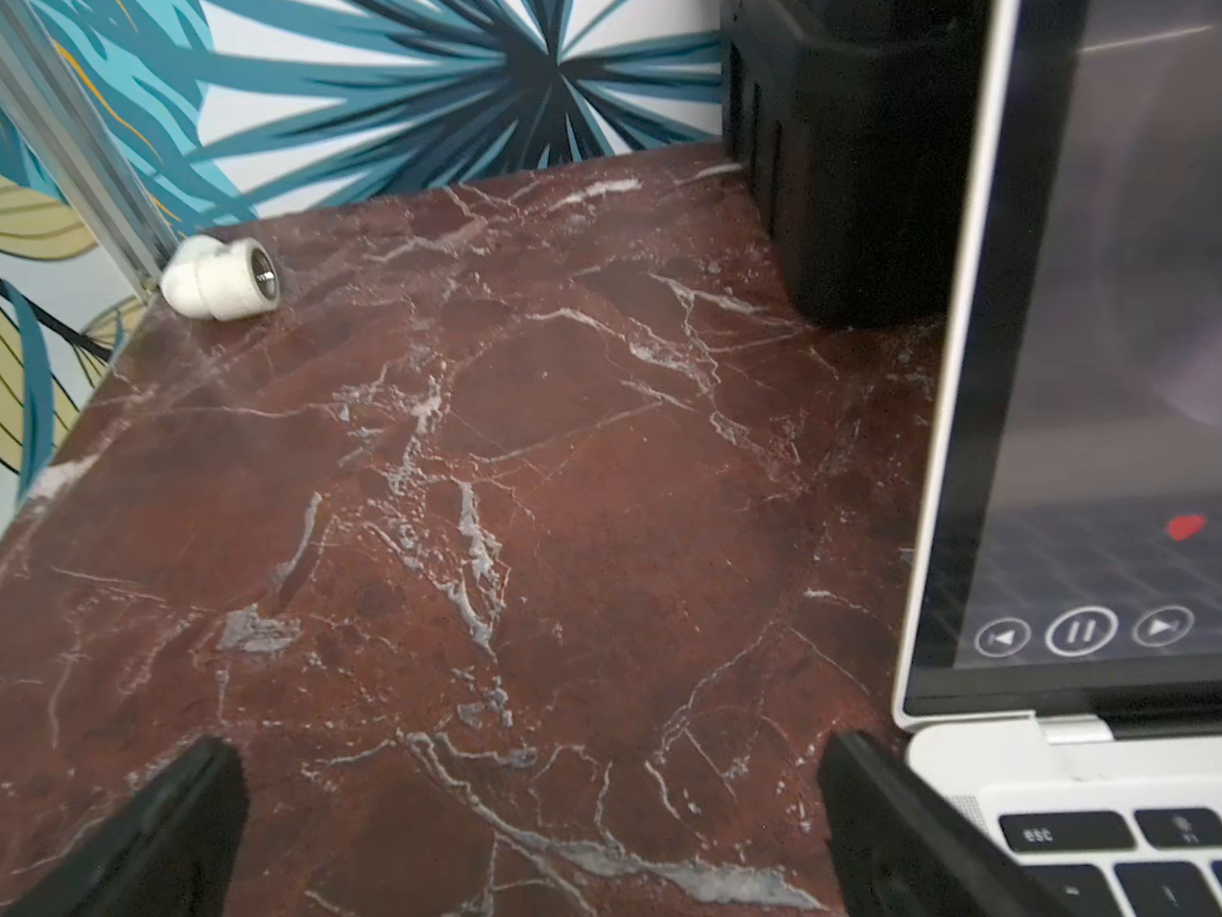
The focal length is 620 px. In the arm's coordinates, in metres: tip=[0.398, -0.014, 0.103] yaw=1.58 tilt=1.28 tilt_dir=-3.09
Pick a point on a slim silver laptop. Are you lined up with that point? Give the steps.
Slim silver laptop: at (1158, 677)
Where the gripper would land, going straight down: (581, 894)
Gap right in the picture ≈ 0.142 m
Gap up in the picture ≈ 0.032 m
Picture right, in the arm's axes = (cos(yaw), sin(yaw)) = (cos(1.58), sin(1.58)) = (-0.009, 1.000)
Picture up, in the arm's axes = (-sin(yaw), cos(yaw)) = (-1.000, -0.009)
Move = gap right × picture right + gap up × picture up = 0.142 × (-0.009, 1.000) + 0.032 × (-1.000, -0.009) = (-0.033, 0.142) m
New position = tip + move = (0.398, -0.014) + (-0.033, 0.142) = (0.365, 0.128) m
Length of the move = √((-0.033)² + 0.142²) = 0.146 m
Lined up (within 0.02 m)? 0.146 ≥ 0.02, so no
